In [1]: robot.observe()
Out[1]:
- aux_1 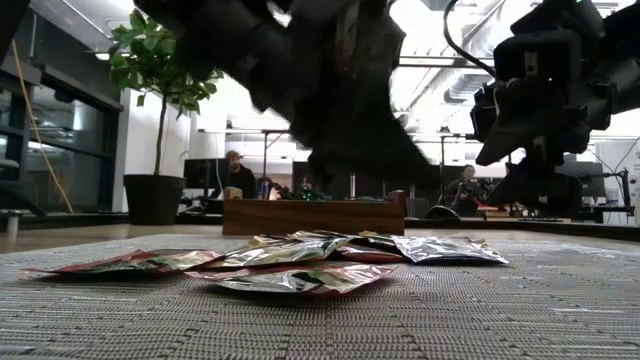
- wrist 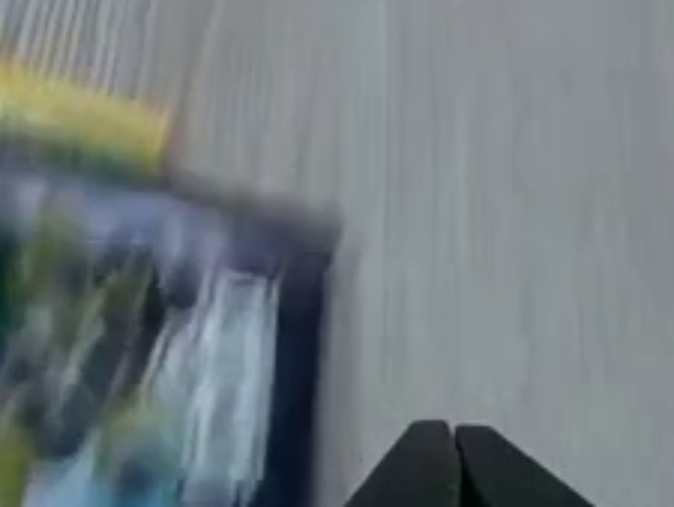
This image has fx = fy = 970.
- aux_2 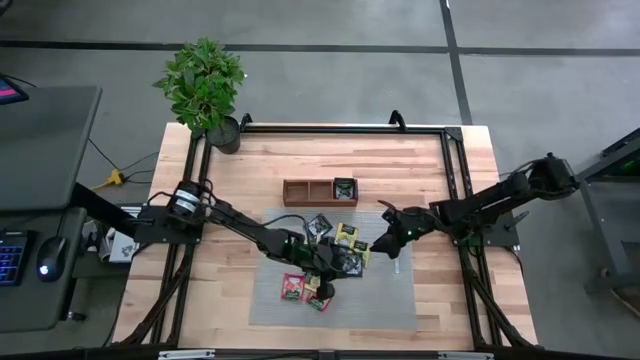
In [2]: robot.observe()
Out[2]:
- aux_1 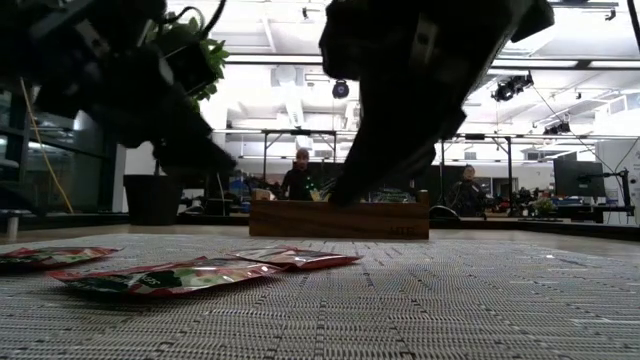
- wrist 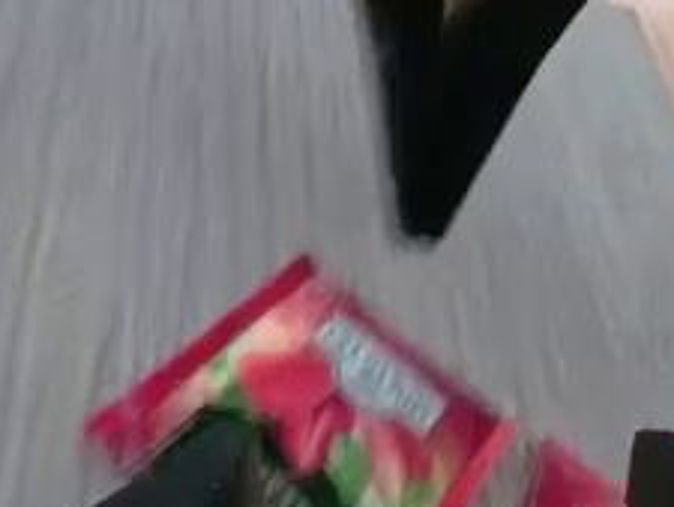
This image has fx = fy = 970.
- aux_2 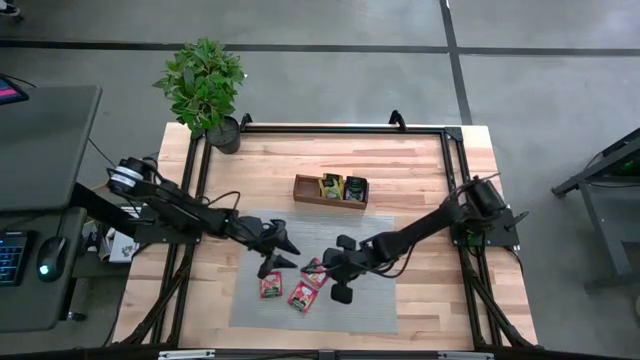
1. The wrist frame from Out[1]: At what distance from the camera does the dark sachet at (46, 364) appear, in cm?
14.5 centimetres
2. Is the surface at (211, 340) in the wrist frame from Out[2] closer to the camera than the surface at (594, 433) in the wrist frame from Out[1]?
No
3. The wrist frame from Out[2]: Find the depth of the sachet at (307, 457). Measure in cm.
19.5 centimetres
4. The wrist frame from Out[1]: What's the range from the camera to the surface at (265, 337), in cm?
15.9 centimetres
